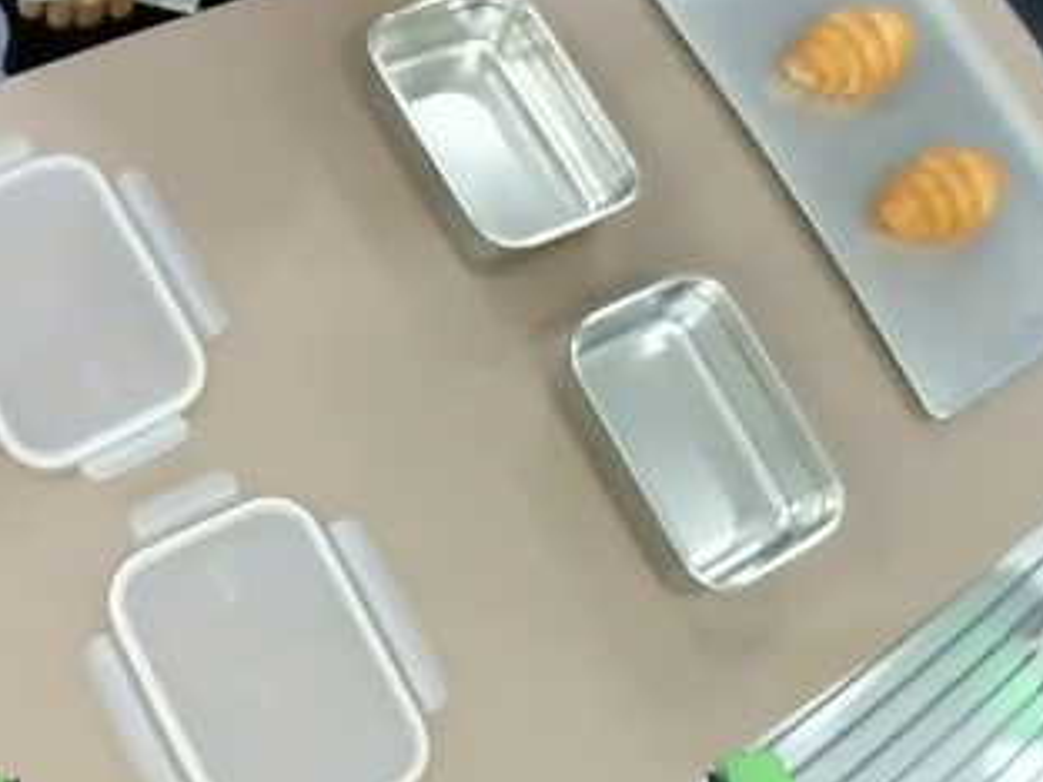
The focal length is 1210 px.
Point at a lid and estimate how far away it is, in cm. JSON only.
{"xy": [259, 660], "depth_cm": 67.1}
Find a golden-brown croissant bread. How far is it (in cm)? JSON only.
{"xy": [854, 55], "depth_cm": 86.3}
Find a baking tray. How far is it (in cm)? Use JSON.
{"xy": [964, 315], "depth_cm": 85.9}
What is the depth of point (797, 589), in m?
0.758
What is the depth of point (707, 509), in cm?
75.7
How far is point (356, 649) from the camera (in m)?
0.685
